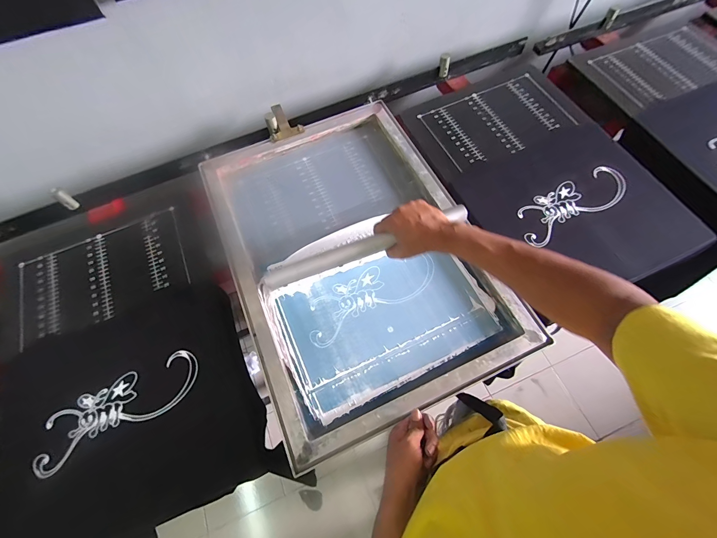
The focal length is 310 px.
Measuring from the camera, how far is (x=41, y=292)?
24.32 inches

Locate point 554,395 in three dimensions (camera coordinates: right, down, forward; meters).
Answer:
(0.780, 0.503, 1.227)

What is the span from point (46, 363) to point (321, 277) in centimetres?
51.7

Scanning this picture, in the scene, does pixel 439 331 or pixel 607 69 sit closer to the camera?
pixel 439 331

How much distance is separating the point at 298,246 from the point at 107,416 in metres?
0.434

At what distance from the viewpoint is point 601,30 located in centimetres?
82.4

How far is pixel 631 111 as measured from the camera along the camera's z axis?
2.383 feet

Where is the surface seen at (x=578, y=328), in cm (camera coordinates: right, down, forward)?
(27.1, 7.3, 38.1)

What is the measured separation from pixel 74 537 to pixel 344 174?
0.805 metres

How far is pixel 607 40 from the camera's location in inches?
32.82

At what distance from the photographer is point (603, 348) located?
0.363m

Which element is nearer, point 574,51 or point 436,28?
point 436,28

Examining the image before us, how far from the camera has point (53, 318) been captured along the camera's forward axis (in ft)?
1.959

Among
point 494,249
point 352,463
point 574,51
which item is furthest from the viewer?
point 352,463

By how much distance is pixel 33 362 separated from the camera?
1.830 feet

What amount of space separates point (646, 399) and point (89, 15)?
0.940 meters

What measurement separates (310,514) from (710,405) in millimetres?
1259

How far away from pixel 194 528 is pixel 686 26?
7.201ft

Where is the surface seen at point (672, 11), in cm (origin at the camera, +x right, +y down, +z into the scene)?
(85.1, -69.9, 83.6)

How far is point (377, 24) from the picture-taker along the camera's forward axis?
729 mm

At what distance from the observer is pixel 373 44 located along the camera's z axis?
0.756 m

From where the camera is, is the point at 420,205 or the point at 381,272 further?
the point at 381,272

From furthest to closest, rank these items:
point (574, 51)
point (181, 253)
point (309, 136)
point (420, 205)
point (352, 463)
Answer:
1. point (352, 463)
2. point (574, 51)
3. point (309, 136)
4. point (181, 253)
5. point (420, 205)
